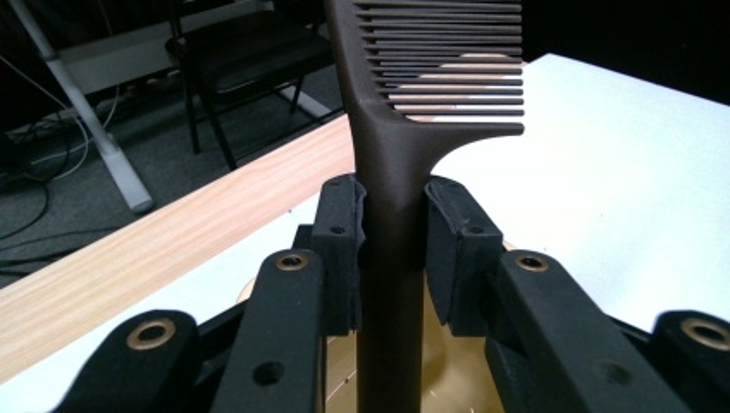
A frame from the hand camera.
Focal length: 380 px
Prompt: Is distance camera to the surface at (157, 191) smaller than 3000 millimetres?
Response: yep

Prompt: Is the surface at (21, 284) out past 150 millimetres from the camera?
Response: yep

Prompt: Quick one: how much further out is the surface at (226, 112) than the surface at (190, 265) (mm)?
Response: 1297

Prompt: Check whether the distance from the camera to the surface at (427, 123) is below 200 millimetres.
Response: yep

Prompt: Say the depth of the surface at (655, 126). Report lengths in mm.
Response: 355

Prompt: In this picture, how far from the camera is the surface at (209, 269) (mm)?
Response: 252

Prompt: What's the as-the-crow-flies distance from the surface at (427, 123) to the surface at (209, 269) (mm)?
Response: 205

